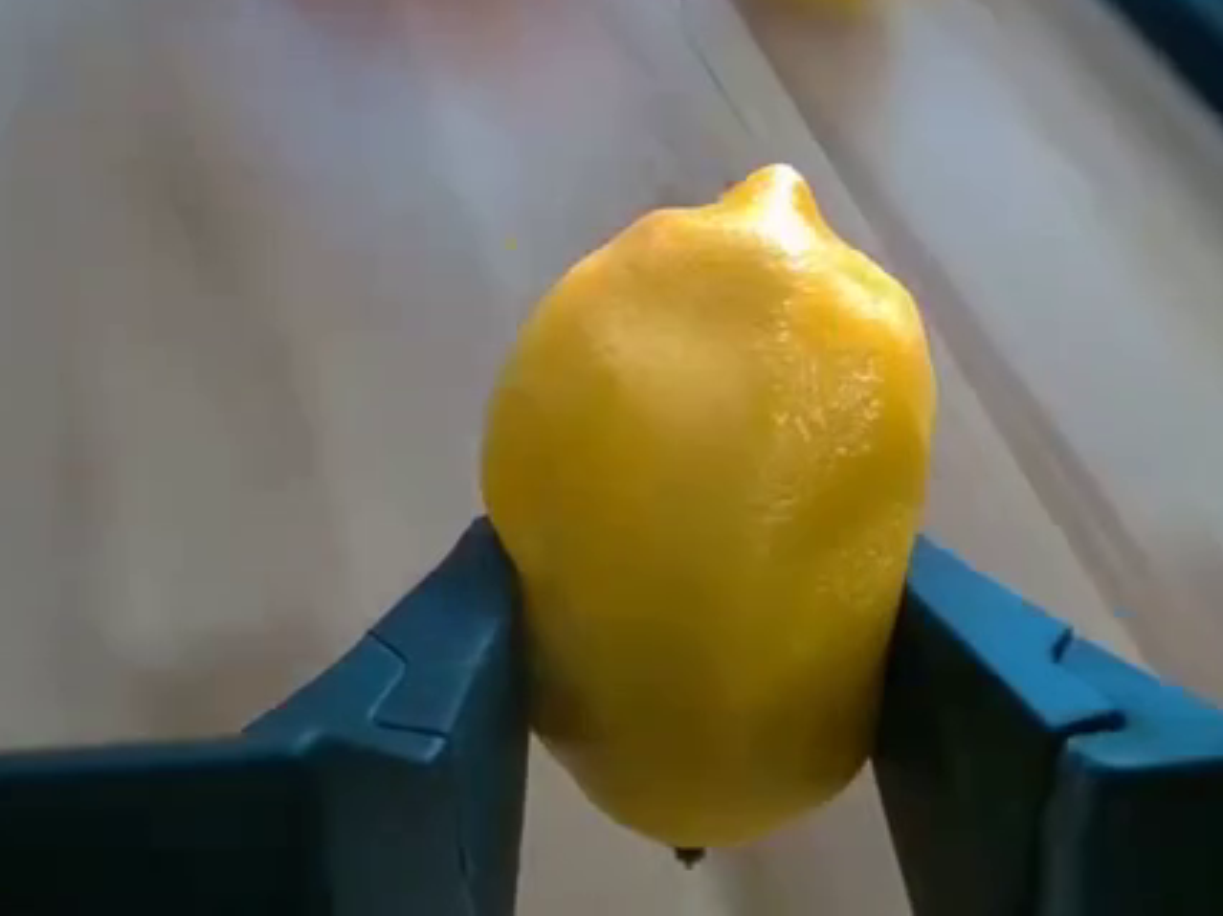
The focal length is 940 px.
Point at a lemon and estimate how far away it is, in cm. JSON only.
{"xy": [710, 555], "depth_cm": 7.9}
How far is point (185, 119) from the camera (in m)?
0.24
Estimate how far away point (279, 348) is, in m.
0.21
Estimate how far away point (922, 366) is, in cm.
8.8
